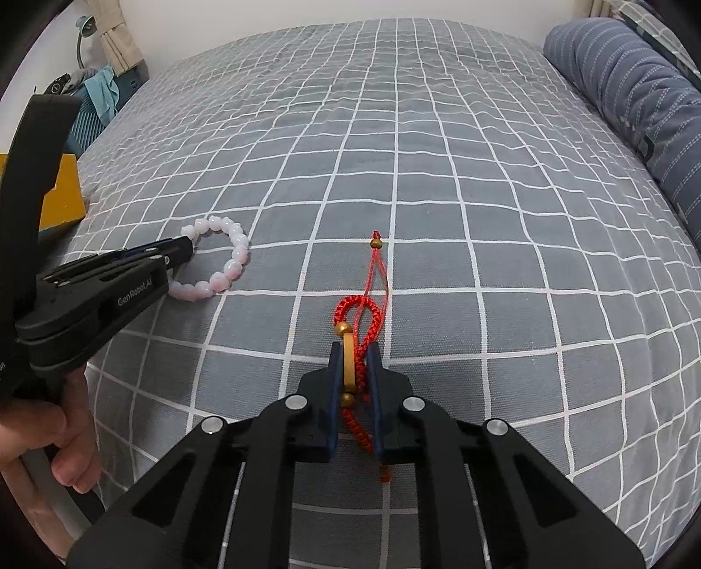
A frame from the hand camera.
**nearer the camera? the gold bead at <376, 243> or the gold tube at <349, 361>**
The gold tube

